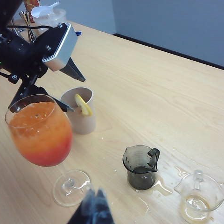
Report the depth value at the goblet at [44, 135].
Around 26.9 cm.
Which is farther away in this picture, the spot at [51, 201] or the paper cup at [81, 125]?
The paper cup at [81, 125].
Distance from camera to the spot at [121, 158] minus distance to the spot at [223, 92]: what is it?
Around -10.6 cm.
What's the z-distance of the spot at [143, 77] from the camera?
Around 65.0 cm.
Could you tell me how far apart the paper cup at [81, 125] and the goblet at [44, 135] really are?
Around 21.3 cm.
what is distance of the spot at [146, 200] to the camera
Around 37.0 cm.
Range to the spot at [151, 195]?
Around 37.5 cm.
